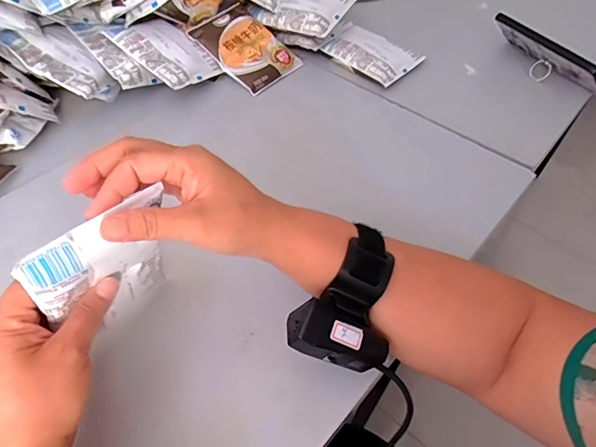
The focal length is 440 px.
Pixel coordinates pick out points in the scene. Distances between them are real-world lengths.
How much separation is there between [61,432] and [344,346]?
17.6 cm

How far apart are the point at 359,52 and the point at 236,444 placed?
0.51 metres

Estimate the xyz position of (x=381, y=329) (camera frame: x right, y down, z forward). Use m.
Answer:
(0.061, 0.077, 0.319)

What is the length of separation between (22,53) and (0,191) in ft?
0.55

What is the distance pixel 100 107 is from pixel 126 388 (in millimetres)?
369

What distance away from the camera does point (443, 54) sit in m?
0.74

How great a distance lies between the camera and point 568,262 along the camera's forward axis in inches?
57.87

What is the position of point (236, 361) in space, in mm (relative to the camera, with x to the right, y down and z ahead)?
(-49, 111, 351)

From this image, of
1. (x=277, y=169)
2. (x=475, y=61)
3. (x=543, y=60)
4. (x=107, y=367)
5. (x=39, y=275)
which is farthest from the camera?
(x=475, y=61)

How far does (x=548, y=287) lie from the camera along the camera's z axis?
161.6 cm

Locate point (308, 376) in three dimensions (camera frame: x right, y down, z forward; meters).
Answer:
(0.008, 0.118, 0.337)

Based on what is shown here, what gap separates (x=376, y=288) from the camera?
30.8 cm

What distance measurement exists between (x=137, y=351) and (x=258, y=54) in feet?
1.35

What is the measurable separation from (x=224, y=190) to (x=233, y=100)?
1.067 ft

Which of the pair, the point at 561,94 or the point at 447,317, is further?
the point at 561,94

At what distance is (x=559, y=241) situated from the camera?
1.42m

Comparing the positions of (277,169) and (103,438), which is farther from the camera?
(277,169)

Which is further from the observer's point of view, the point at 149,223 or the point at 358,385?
the point at 358,385

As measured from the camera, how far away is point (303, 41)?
616 millimetres

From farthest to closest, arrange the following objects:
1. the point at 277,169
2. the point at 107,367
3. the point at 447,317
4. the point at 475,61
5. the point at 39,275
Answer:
1. the point at 475,61
2. the point at 277,169
3. the point at 107,367
4. the point at 447,317
5. the point at 39,275

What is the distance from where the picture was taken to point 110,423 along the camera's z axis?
12.65 inches

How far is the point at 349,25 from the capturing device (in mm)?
647

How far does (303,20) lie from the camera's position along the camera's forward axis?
1.952 ft
